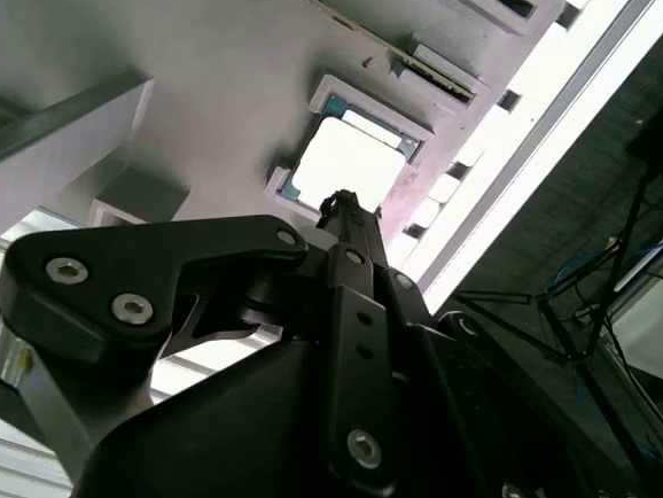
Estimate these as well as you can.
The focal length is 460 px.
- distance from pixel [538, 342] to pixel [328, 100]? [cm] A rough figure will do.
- 99 cm.
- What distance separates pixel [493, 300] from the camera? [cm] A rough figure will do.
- 124 cm.
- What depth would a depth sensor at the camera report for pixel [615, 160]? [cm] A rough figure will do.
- 110 cm.
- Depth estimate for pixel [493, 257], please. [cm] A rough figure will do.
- 125 cm.
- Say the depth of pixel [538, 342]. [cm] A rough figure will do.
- 103 cm.
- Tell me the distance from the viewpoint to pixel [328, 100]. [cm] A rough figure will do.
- 20 cm.
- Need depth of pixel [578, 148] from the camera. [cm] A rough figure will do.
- 108 cm.
